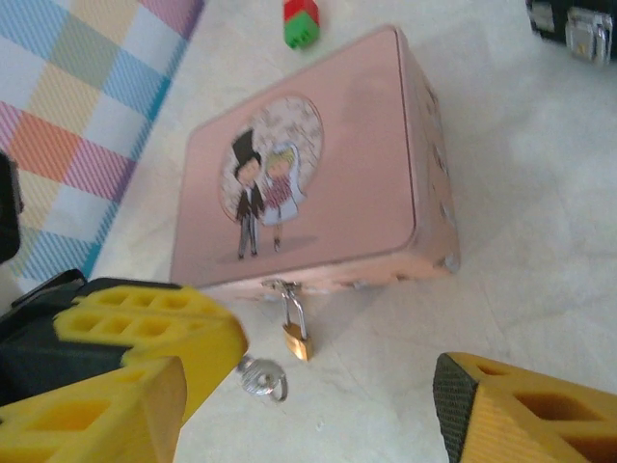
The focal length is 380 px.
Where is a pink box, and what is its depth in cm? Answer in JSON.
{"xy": [318, 154], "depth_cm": 28.4}
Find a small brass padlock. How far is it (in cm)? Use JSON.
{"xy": [296, 334], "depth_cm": 32.9}
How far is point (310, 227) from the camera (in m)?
0.269
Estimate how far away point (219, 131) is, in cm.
37.3
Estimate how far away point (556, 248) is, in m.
0.248
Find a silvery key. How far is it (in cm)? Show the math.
Position in the image: (258, 376)
Endpoints: (258, 396), (268, 358)
Apparent size = sqrt((268 - 258)^2 + (396 - 358)^2) = 39 px
Real size: about 1.6 cm
Depth = focal length * real size / apparent size = 380 * 1.6 / 39 = 15.6 cm
